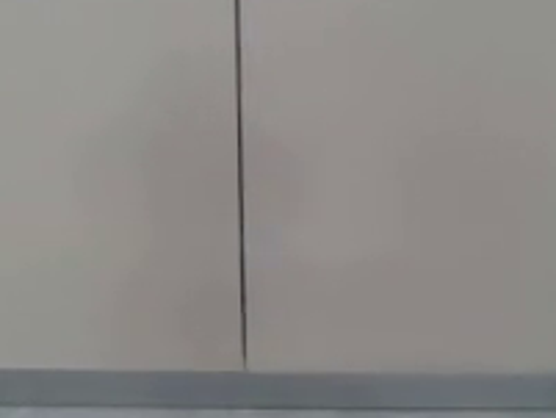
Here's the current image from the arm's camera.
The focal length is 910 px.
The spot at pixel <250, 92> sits 69 centimeters from the camera.
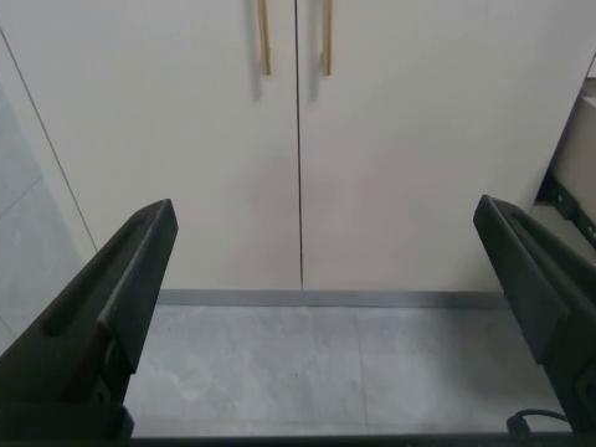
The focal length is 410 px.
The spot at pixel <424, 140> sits 64 centimeters from the camera.
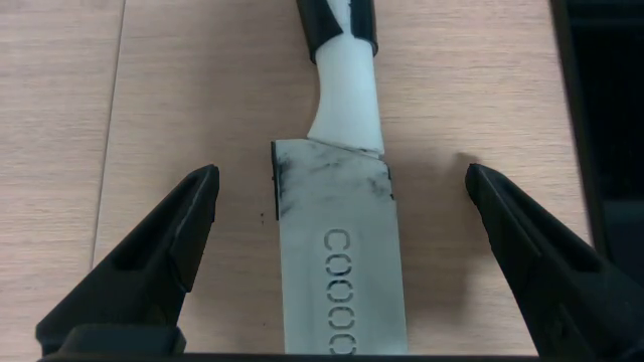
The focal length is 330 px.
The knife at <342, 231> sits 12 centimeters from the camera.
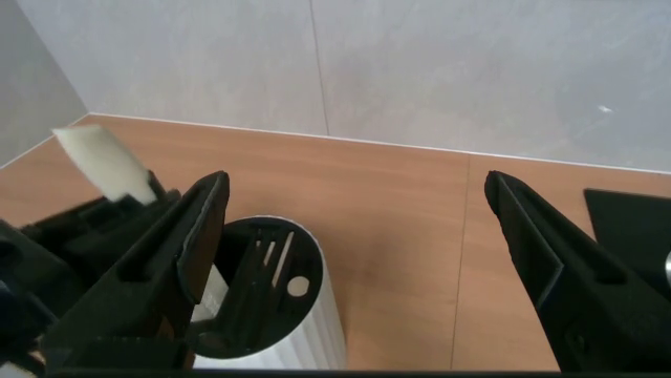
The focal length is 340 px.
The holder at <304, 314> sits 28 centimeters from the camera.
